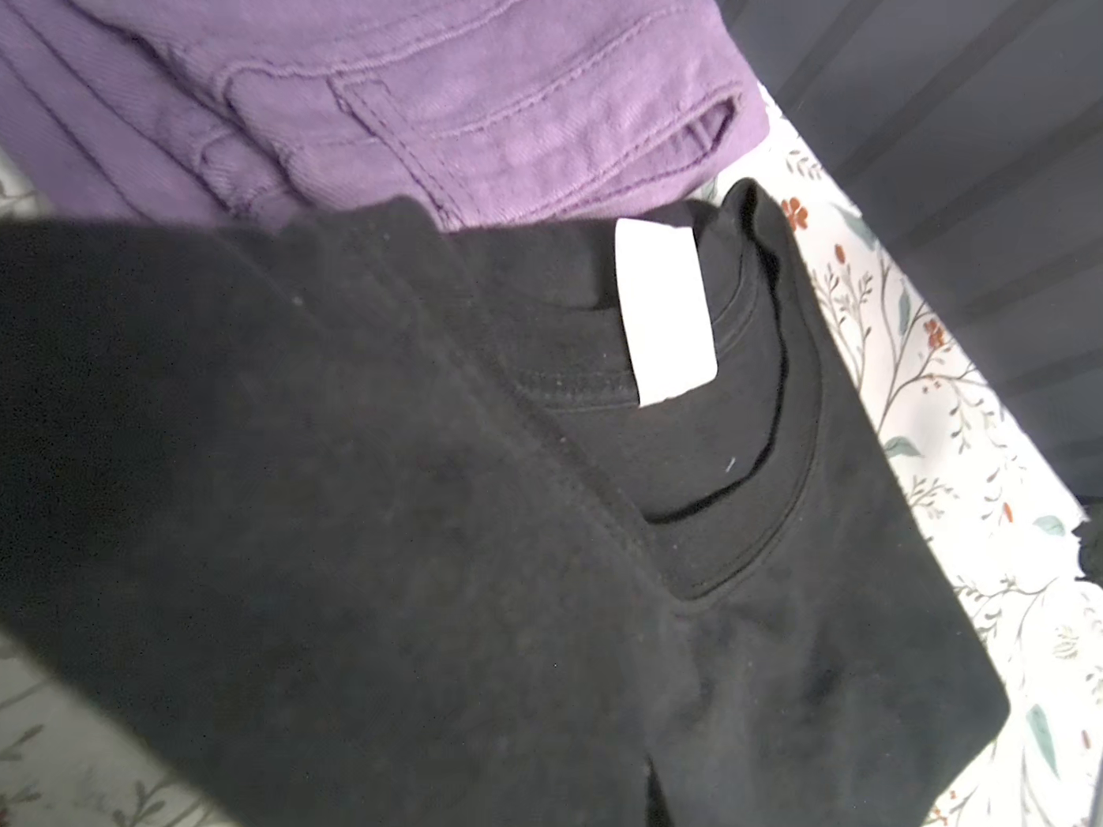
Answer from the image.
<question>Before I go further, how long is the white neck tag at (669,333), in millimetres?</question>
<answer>Best guess, 59mm.</answer>
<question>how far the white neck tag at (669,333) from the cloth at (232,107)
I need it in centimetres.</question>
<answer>Roughly 13.3cm in a straight line.</answer>
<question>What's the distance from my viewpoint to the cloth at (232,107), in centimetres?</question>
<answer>12.9cm, roughly.</answer>
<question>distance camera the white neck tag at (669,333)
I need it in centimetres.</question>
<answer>Maybe 18.6cm.</answer>
